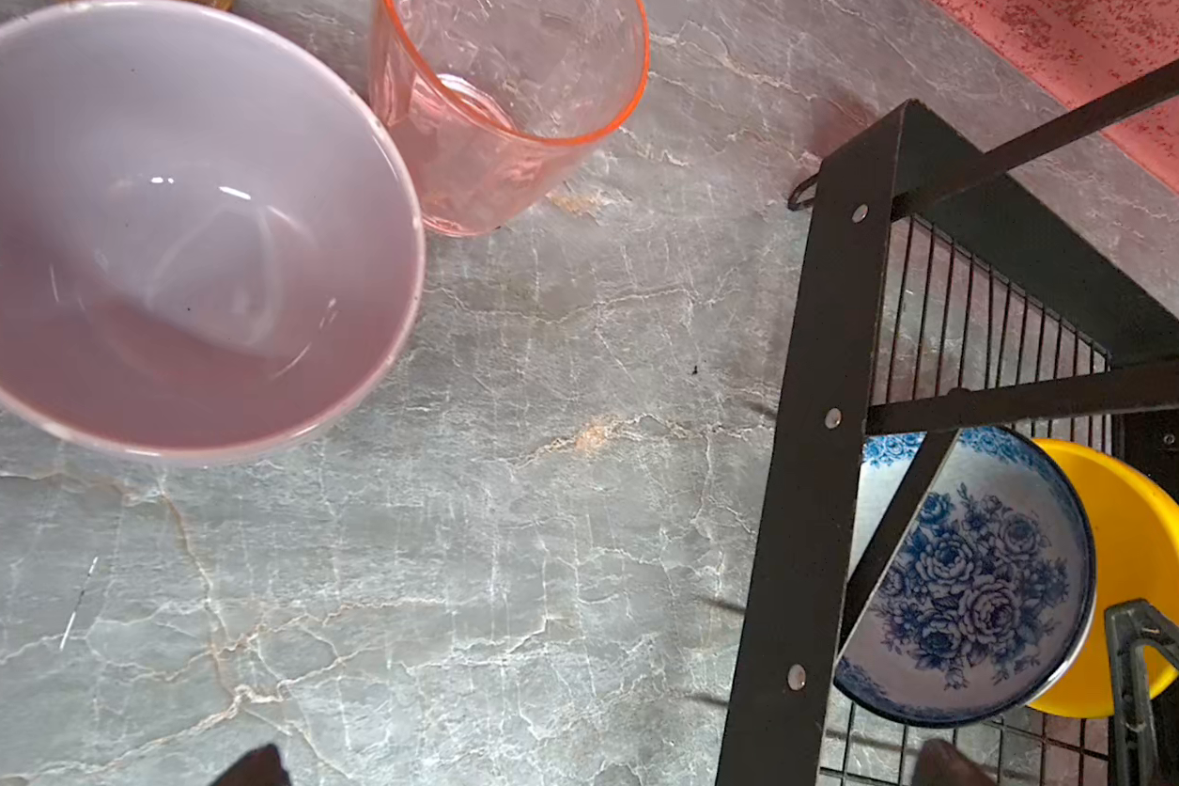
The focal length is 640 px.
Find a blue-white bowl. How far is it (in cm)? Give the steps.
Pixel: (976, 620)
Edges: (920, 725), (1058, 469)
Size in pixels = √((1058 - 920)² + (725 - 469)²) = 291 px
True size ≈ 11.0 cm
Depth = focal length × true size / size in pixels = 640 × 11.0 / 291 = 24.2 cm
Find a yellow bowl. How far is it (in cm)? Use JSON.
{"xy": [1152, 553], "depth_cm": 27.5}
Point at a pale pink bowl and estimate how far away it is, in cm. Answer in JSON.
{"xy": [156, 220], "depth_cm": 21.3}
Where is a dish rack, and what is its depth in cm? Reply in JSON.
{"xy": [964, 318], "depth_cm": 40.2}
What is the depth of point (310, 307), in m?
0.228
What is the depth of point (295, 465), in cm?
22.2
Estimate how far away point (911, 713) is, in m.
0.241
